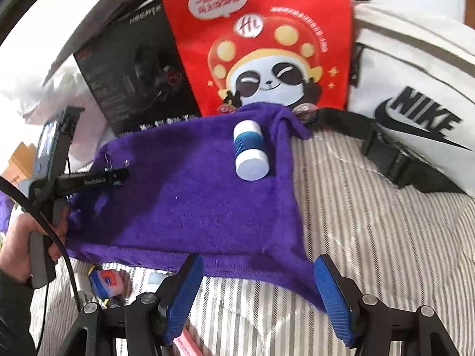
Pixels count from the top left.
(1) With the gripper opened to 10 mm, will the white-and-blue glue stick fit between the fingers?
Solution: Nope
(2) Which is nearest the camera out of the small blue-and-red tube and the red panda bag?
Solution: small blue-and-red tube
